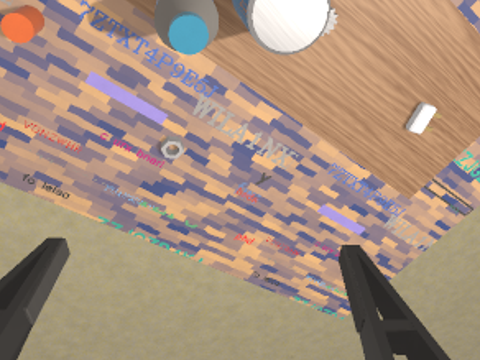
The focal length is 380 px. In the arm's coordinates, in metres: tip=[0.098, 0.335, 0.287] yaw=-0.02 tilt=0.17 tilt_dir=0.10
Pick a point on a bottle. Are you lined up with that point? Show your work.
Bottle: at (186, 23)
Where the gripper would land: (184, 36)
Offset right in the image ≈ 0.003 m
Offset up in the image ≈ 0.009 m
Image right, in the arm's axes = (cos(yaw), sin(yaw)) = (cos(-0.02), sin(-0.02)) = (1.000, -0.020)
Image up, in the arm's axes = (-sin(yaw), cos(yaw)) = (0.020, 1.000)
Move = offset right × image right + offset up × image up = 0.003 × (1.000, -0.020) + 0.009 × (0.020, 1.000) = (0.003, 0.009) m
Goal = tip + move = (0.098, 0.335) + (0.003, 0.009) = (0.101, 0.344) m
Distance to move = √(0.003² + 0.009²) = 0.009 m
Lined up (within 0.02 m)? 0.009 < 0.02, so yes
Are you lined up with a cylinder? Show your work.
Cylinder: at (22, 23)
Where the gripper would land: (184, 36)
Offset right in the image ≈ -0.152 m
Offset up in the image ≈ -0.014 m (measured parallel to the ground, though from here the point appears above the landing spot)
Image right, in the arm's axes = (cos(yaw), sin(yaw)) = (cos(-0.02), sin(-0.02)) = (1.000, -0.020)
Image up, in the arm's axes = (-sin(yaw), cos(yaw)) = (0.020, 1.000)
Move = offset right × image right + offset up × image up = -0.152 × (1.000, -0.020) + (-0.014) × (0.020, 1.000) = (-0.152, -0.011) m
Goal = tip + move = (0.098, 0.335) + (-0.152, -0.011) = (-0.054, 0.324) m
Distance to move = √((-0.152)² + (-0.011)²) = 0.152 m
Lined up (within 0.02 m)? 0.152 ≥ 0.02, so no
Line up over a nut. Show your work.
Nut: at (173, 152)
Where the gripper would land: (184, 36)
Offset right in the image ≈ -0.020 m
Offset up in the image ≈ -0.188 m
Image right, in the arm's axes = (cos(yaw), sin(yaw)) = (cos(-0.02), sin(-0.02)) = (1.000, -0.020)
Image up, in the arm's axes = (-sin(yaw), cos(yaw)) = (0.020, 1.000)
Move = offset right × image right + offset up × image up = -0.020 × (1.000, -0.020) + (-0.188) × (0.020, 1.000) = (-0.024, -0.188) m
Goal = tip + move = (0.098, 0.335) + (-0.024, -0.188) = (0.074, 0.147) m
Distance to move = √((-0.024)² + (-0.188)²) = 0.190 m
Already lined up (within 0.02 m)? 0.190 ≥ 0.02, so no
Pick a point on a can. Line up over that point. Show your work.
Can: at (280, 4)
Where the gripper would land: (184, 36)
Offset right in the image ≈ 0.083 m
Offset up in the image ≈ 0.016 m
Image right, in the arm's axes = (cos(yaw), sin(yaw)) = (cos(-0.02), sin(-0.02)) = (1.000, -0.020)
Image up, in the arm's axes = (-sin(yaw), cos(yaw)) = (0.020, 1.000)
Move = offset right × image right + offset up × image up = 0.083 × (1.000, -0.020) + 0.016 × (0.020, 1.000) = (0.083, 0.014) m
Goal = tip + move = (0.098, 0.335) + (0.083, 0.014) = (0.181, 0.349) m
Distance to move = √(0.083² + 0.014²) = 0.084 m
Already lined up (within 0.02 m)? 0.084 ≥ 0.02, so no
